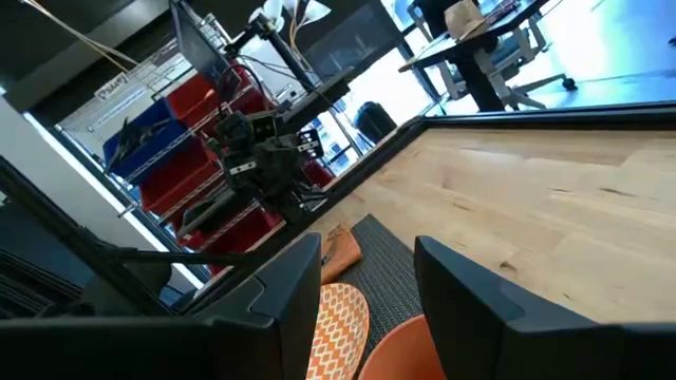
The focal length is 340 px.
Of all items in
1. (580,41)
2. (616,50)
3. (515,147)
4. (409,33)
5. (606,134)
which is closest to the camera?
(606,134)

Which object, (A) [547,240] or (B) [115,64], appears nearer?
(A) [547,240]

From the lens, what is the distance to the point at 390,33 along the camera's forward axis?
350.5cm

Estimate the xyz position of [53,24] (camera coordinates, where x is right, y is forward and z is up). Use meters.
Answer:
(-2.355, 2.804, 1.383)

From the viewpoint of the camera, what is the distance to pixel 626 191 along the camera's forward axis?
0.300 meters

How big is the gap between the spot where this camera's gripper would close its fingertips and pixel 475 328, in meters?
0.045

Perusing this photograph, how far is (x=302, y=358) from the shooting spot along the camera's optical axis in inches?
2.97

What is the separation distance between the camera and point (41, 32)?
9.179 feet

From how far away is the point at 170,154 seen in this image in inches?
89.79

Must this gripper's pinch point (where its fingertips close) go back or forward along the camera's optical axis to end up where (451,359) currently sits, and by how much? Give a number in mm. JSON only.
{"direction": "back", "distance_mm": 29}

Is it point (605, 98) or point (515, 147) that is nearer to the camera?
point (515, 147)

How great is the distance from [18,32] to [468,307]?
3.992 meters

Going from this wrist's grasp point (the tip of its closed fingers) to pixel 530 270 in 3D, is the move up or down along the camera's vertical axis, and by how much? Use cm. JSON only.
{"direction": "down", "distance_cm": 5.1}

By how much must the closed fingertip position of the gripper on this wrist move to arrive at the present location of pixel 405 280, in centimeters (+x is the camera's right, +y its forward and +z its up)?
(6.8, 28.9, -8.4)

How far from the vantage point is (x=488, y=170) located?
475mm

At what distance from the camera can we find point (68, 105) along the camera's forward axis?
292.0 cm

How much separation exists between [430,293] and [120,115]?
301.9cm

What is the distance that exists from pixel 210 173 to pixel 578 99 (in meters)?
2.403

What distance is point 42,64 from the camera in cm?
283.5

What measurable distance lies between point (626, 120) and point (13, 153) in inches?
137.77

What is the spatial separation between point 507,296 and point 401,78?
3729 millimetres

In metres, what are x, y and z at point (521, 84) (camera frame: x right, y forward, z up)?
(1.317, 2.438, 0.768)

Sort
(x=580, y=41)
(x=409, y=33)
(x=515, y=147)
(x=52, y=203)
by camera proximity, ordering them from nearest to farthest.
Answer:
(x=515, y=147) → (x=52, y=203) → (x=580, y=41) → (x=409, y=33)

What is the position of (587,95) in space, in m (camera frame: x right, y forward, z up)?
(1.532, 2.074, 0.591)

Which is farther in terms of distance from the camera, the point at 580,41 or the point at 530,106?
the point at 580,41

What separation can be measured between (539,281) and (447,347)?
0.251 m

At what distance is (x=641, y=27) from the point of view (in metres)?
2.261
